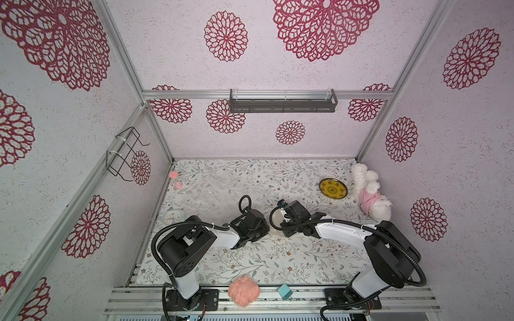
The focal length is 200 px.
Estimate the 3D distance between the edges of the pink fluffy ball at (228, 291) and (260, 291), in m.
0.117
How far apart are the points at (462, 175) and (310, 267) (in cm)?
62.0
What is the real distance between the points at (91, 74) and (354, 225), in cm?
96.5
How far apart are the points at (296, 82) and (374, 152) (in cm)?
61.5
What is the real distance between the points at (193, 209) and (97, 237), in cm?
37.6
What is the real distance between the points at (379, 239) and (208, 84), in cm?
89.8
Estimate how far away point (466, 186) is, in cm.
64.9
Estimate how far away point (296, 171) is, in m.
1.183
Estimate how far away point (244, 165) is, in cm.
121.0
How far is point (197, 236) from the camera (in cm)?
53.2
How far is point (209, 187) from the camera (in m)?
1.097
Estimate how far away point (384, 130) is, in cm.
105.1
